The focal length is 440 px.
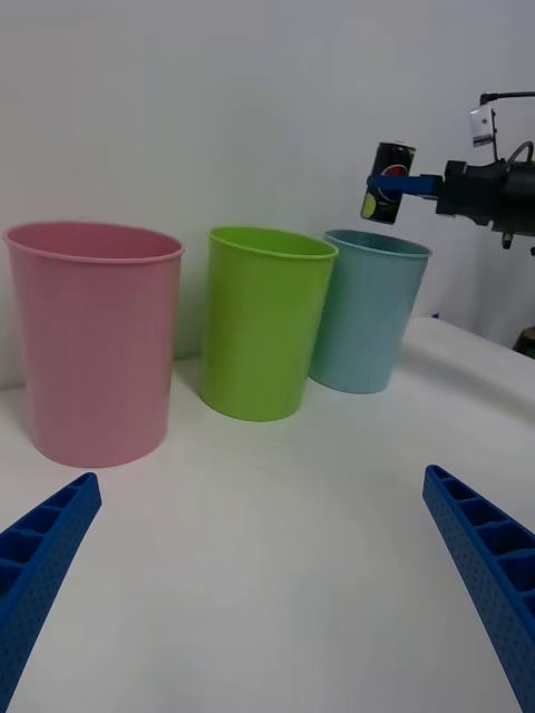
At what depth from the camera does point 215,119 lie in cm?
53.6

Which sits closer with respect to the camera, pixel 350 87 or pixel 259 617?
pixel 259 617

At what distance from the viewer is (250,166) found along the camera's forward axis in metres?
0.592

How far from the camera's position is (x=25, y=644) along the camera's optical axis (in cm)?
10.3

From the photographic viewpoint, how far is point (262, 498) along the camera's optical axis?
421 mm

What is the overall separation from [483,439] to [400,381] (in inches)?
6.32

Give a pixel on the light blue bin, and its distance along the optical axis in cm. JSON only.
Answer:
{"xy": [369, 313], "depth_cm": 57.3}

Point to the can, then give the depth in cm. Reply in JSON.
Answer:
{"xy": [392, 159], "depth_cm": 51.9}

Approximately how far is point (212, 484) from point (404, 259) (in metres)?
0.346

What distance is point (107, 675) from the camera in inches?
10.81

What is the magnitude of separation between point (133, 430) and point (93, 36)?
390mm

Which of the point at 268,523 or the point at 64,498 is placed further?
the point at 268,523

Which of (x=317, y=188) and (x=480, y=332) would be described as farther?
(x=480, y=332)

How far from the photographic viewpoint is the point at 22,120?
42.6cm

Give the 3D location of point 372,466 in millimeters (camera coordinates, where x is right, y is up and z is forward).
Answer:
(118, -119, 485)

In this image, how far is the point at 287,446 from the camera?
501 millimetres

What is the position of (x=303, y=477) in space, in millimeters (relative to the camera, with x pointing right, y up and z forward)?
(39, -124, 456)

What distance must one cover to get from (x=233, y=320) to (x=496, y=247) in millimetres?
904

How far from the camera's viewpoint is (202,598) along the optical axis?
326 millimetres
